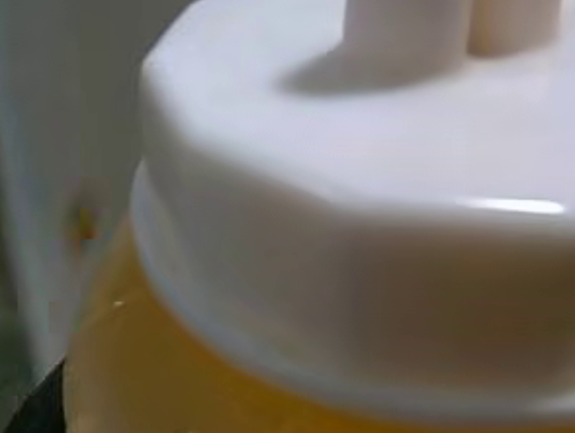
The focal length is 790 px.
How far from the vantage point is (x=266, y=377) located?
6.0cm

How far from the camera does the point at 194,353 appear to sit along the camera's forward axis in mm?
62

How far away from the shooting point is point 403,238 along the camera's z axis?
0.192 feet

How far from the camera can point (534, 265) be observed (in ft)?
0.20

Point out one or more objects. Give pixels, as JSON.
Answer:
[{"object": "orange squeeze bottle", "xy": [448, 424]}]

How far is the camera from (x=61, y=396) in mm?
65
